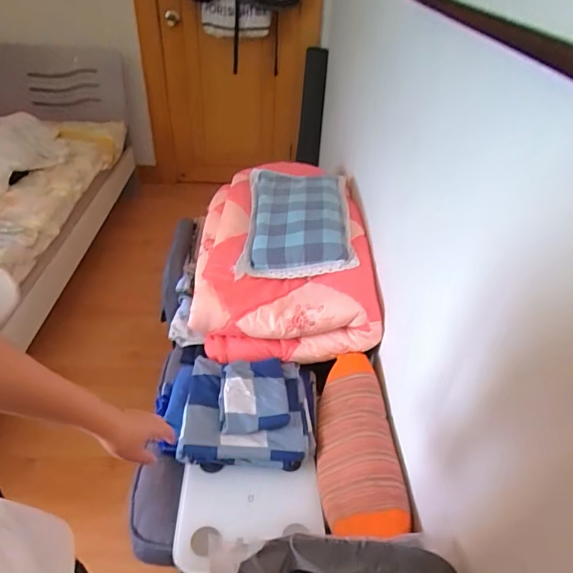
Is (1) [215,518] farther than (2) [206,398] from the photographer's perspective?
No

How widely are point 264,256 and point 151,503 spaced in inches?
27.22

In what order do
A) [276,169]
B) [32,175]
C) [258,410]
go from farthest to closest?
1. [32,175]
2. [276,169]
3. [258,410]

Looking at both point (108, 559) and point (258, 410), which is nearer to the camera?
point (258, 410)

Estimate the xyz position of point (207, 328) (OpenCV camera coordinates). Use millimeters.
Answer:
(-210, 111, 1183)

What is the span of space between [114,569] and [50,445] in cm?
46.8

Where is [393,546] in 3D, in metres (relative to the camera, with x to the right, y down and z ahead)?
(0.154, 0.375, 0.643)

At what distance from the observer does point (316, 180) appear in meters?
1.574

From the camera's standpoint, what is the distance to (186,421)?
1037 mm

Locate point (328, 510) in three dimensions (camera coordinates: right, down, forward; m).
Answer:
(0.085, 0.456, 0.907)

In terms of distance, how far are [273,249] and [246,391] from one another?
423mm

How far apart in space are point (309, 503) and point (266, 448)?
0.472ft

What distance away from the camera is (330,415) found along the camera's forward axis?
1078mm

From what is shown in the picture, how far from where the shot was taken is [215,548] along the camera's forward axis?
2.770 ft

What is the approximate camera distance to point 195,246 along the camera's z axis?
1.541 m

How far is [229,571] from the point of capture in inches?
31.74

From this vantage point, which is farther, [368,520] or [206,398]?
[206,398]

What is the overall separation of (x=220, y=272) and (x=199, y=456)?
0.486m

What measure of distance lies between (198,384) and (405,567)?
0.647 meters

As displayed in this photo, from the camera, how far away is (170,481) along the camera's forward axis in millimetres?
983

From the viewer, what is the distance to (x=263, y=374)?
1140mm

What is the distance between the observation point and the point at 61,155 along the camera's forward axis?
228.2cm

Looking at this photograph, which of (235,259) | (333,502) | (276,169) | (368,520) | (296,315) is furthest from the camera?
(276,169)
